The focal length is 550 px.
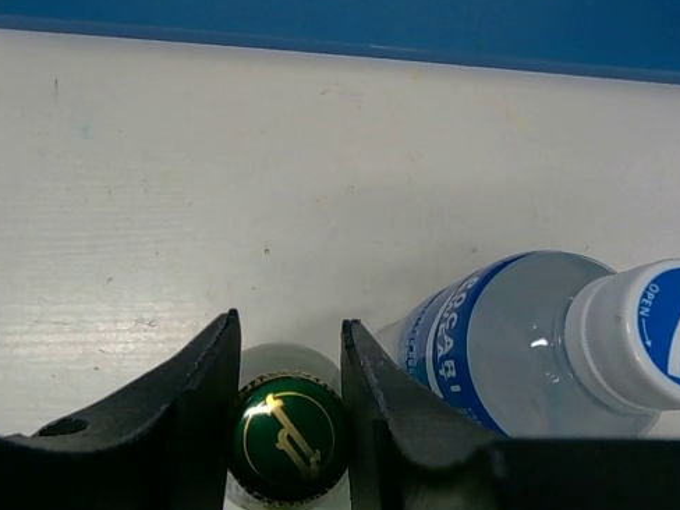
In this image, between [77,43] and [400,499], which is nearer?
[400,499]

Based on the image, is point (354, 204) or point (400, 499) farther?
point (354, 204)

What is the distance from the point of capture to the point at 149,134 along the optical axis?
319 millimetres

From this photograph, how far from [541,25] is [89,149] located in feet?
0.984

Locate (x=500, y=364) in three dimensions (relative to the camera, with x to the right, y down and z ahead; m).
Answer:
(0.042, 0.029, 0.143)

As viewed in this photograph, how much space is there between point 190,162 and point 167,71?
6.2 cm

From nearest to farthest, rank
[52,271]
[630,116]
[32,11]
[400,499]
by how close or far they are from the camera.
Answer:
[400,499]
[52,271]
[32,11]
[630,116]

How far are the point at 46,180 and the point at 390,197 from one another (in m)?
0.200

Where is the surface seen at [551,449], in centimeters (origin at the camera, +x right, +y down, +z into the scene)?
(1.4, 1.2, 3.5)

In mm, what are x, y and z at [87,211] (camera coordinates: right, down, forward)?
(-143, -25, 302)

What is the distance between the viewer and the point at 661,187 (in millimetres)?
360

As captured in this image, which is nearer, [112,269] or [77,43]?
[112,269]

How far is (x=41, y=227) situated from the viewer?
296mm

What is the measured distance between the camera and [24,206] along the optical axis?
29.7cm

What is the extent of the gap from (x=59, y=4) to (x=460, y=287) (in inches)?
11.96

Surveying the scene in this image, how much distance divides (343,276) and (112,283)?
12.9cm

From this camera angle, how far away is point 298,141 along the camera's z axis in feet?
1.088

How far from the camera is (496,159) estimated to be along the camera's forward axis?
34.8cm

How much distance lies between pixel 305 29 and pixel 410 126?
89mm

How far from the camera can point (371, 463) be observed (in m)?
0.032

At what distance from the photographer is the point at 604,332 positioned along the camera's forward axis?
0.371ft

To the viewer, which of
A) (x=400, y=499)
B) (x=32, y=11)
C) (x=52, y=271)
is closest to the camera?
(x=400, y=499)

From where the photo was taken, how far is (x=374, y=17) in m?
0.353
